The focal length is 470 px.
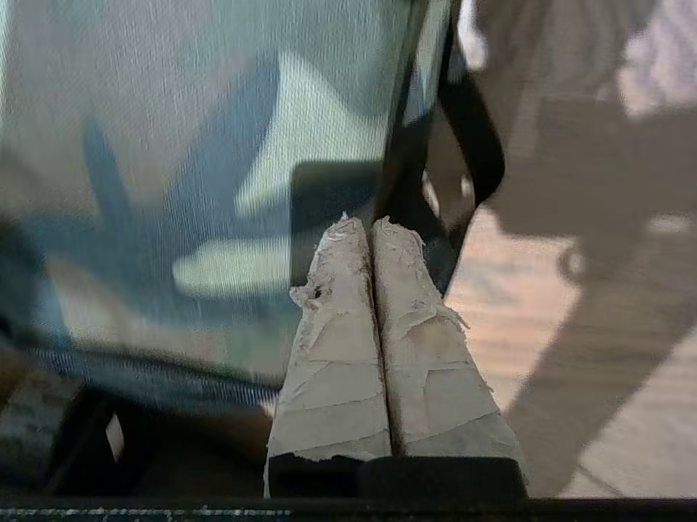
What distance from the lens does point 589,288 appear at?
1.194 feet

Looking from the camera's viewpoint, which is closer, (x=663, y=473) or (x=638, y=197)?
(x=638, y=197)

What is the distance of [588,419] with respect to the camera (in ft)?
1.44

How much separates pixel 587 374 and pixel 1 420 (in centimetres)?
50.2

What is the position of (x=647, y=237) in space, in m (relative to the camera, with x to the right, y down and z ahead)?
(0.209, -0.016, 0.336)

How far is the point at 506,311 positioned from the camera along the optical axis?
38.5 centimetres

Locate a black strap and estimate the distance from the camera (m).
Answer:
(478, 145), 0.314 m

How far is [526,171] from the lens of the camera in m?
0.32

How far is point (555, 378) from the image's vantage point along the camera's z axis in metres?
0.42

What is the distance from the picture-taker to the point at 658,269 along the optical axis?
349mm

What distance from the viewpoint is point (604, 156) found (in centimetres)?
31.0

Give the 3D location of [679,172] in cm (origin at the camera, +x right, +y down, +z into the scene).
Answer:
(21.3, -5.7, 31.0)

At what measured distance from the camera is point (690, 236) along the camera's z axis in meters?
0.33

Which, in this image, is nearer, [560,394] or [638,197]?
[638,197]

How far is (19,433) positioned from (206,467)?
17.9 cm

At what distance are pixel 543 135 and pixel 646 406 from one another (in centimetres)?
27.5

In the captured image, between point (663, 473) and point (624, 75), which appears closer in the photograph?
point (624, 75)

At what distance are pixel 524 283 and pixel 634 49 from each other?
0.556ft
